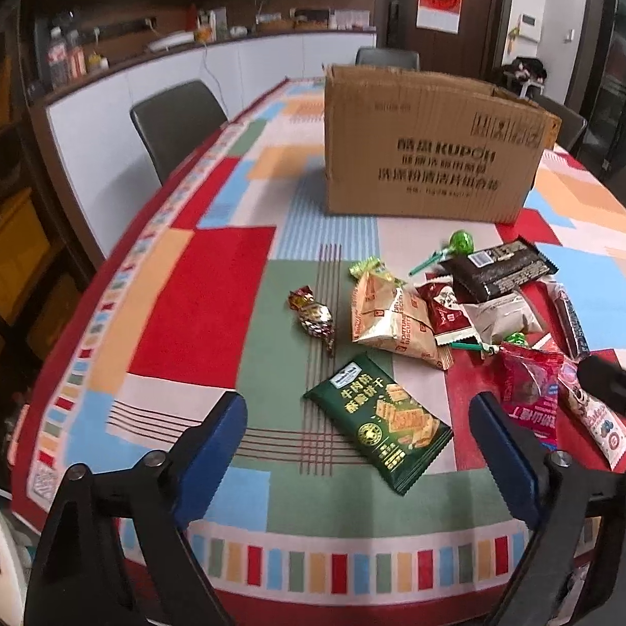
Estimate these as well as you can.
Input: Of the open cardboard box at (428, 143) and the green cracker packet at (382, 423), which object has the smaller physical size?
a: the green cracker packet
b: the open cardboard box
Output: a
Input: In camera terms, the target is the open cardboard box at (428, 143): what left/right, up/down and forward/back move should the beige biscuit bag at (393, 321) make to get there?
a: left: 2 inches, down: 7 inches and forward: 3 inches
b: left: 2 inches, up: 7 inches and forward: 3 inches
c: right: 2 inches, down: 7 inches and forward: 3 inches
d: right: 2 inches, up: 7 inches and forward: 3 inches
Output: d
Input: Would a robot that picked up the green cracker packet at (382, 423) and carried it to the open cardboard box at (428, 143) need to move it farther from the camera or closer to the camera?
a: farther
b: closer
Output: a
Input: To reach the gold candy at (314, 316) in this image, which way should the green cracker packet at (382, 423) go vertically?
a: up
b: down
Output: a
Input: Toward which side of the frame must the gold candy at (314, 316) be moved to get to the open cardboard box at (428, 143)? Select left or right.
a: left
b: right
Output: b
